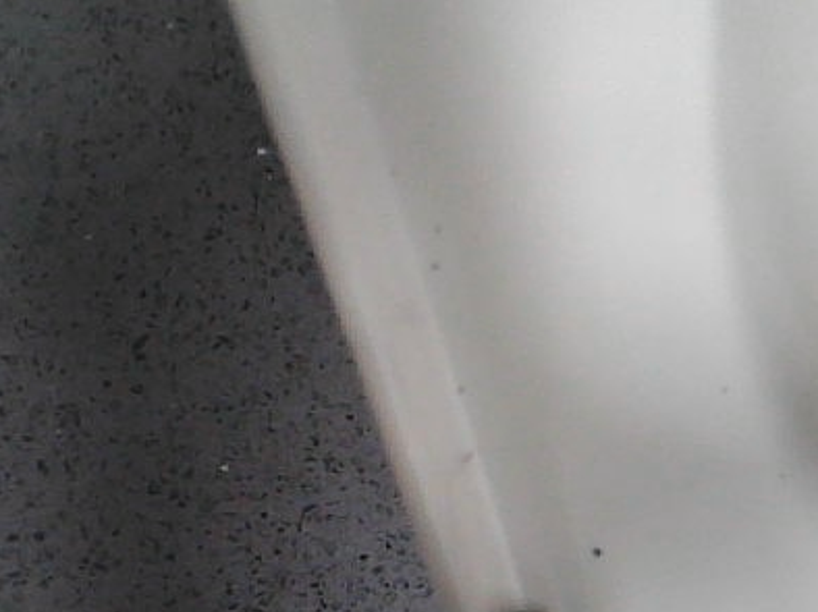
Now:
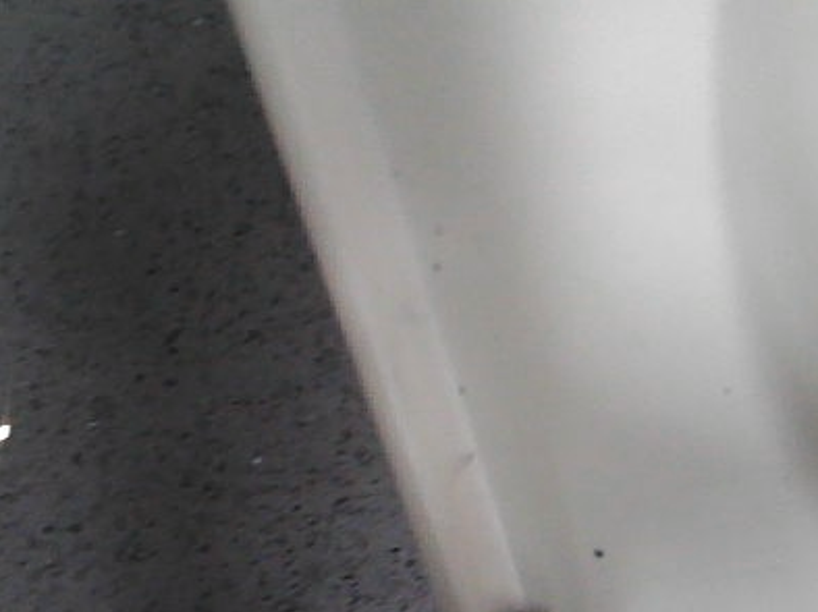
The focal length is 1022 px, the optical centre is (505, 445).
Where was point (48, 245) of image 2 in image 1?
[15, 250]
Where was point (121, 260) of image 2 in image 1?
[89, 265]
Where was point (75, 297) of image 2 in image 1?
[42, 302]
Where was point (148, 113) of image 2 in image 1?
[118, 118]
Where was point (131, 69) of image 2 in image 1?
[101, 74]
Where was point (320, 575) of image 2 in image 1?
[288, 584]
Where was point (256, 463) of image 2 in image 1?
[224, 470]
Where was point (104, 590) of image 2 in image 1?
[68, 598]
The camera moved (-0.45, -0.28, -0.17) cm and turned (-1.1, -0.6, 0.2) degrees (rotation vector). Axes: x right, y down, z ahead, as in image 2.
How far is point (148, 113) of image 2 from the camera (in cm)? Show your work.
Match in image 1: (118, 118)
Lens distortion: small
Corrected for the turn = (118, 118) rotated by (1.1, 0.6, -0.2) degrees = (127, 99)
Disparity in x = 127 − 148 = -21 px
Pixels from centre = 127 − 505 = -378 px
Depth = (focal length × move right − pixels from centre × move ahead) ÷ disparity = (1022 × (-0.45) − (-378) × (-0.17)) ÷ (-21) = (-459.9 − 64.26) ÷ (-21) = -524.16 ÷ (-21) = 25.0 cm
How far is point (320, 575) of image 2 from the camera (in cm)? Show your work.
Match in image 1: (288, 584)
Lens distortion: small
Corrected for the turn = (288, 584) rotated by (1.1, 0.6, -0.2) degrees = (300, 565)
Disparity in x = 300 − 320 = -20 px
Pixels from centre = 300 − 505 = -205 px
Depth = (focal length × move right − pixels from centre × move ahead) ÷ disparity = (1022 × (-0.45) − (-205) × (-0.17)) ÷ (-20) = (-459.9 − 34.85) ÷ (-20) = -494.75 ÷ (-20) = 24.7 cm
